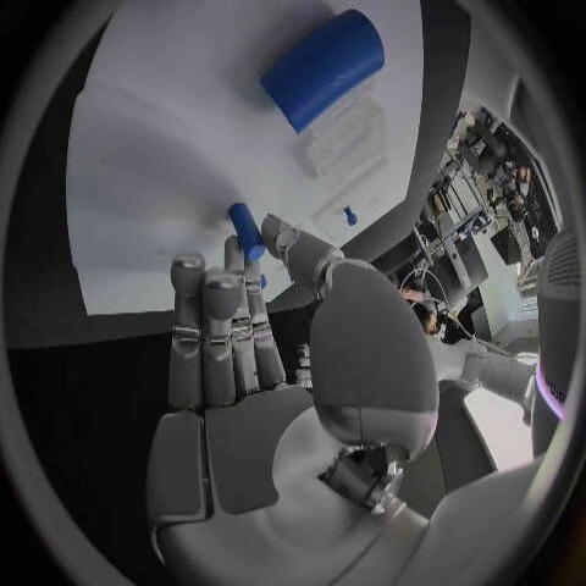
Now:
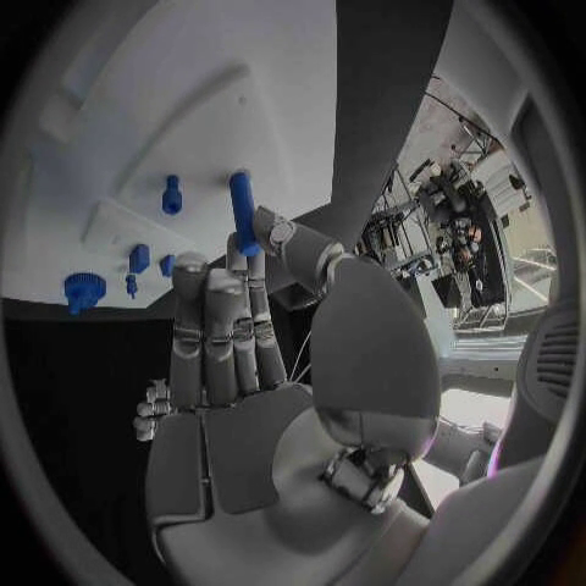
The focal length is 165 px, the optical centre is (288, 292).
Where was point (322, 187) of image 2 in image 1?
[399, 190]
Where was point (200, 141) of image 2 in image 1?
[364, 188]
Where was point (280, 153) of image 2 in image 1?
[389, 184]
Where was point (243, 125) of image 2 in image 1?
[381, 178]
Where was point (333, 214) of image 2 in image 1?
[409, 204]
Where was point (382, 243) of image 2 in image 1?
[435, 210]
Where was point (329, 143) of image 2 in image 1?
[409, 172]
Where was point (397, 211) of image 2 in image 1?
[443, 176]
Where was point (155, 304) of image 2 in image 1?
[274, 299]
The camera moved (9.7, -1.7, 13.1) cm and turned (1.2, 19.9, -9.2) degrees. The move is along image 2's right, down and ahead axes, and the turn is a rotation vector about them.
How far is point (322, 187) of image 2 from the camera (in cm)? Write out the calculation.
Match in image 1: (399, 190)
Lens distortion: too large to triangulate
Estimated depth ≈ 17.3 cm
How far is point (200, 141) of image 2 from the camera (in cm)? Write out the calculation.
Match in image 1: (364, 188)
Lens distortion: too large to triangulate
Estimated depth ≈ 7.5 cm
